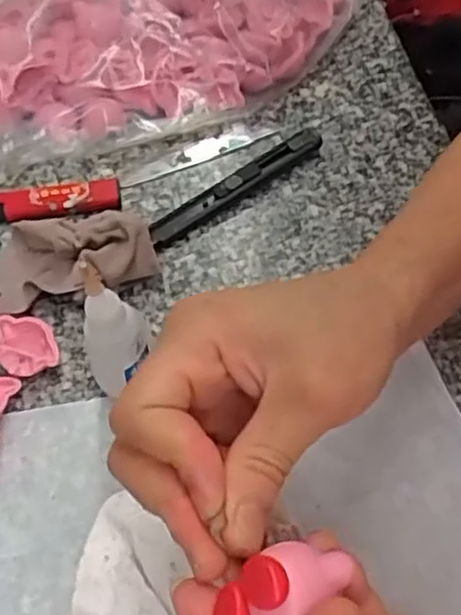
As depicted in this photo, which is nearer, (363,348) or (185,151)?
(363,348)

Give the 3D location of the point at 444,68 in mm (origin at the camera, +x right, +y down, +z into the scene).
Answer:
(224, -250, 721)

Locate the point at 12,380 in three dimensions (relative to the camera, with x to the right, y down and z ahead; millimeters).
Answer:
(-106, 36, 347)

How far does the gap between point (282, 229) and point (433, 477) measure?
0.16 meters

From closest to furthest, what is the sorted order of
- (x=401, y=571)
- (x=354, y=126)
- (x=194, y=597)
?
1. (x=194, y=597)
2. (x=401, y=571)
3. (x=354, y=126)

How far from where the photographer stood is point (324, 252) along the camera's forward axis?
1.277ft

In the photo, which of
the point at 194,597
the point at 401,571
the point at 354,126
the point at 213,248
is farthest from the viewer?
the point at 354,126

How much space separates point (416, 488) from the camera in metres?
0.31

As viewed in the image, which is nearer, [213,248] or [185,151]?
[213,248]

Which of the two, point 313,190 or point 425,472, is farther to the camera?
point 313,190

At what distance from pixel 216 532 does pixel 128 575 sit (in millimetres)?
107

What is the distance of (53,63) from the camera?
45.0 cm

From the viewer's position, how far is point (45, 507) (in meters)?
0.32

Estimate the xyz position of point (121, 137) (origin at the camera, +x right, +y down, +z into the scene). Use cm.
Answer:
(-6.6, -10.4, 43.6)

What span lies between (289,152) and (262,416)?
0.24m

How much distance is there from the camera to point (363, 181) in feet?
1.36

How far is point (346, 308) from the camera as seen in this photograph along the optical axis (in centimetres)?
23.0

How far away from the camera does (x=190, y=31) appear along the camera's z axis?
45.2 cm

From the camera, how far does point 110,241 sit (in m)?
0.37

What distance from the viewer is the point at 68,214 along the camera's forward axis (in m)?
0.41

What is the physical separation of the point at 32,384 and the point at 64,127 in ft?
0.55

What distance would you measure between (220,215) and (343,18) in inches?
6.63

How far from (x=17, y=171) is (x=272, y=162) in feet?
0.51
